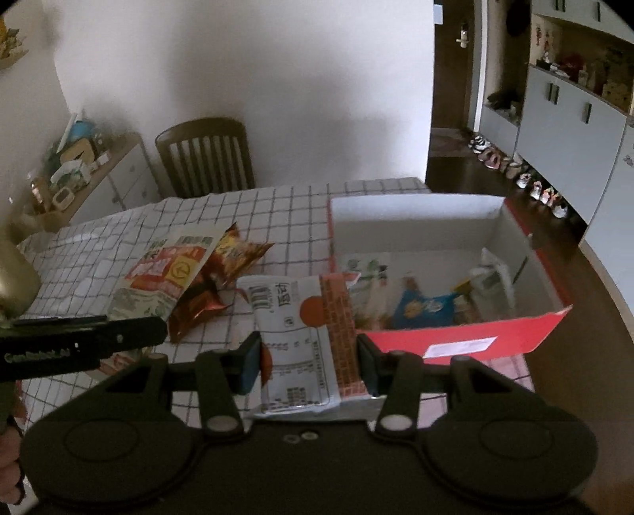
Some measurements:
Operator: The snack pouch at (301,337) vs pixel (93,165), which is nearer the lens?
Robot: The snack pouch at (301,337).
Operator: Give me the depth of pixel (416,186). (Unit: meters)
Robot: 0.594 m.
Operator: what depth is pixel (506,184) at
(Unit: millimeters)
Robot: 1915 mm.
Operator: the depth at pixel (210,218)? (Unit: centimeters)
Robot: 58.8 cm.
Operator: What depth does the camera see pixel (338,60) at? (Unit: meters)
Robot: 0.924 m.
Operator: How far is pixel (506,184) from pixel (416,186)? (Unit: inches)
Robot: 76.6 in.
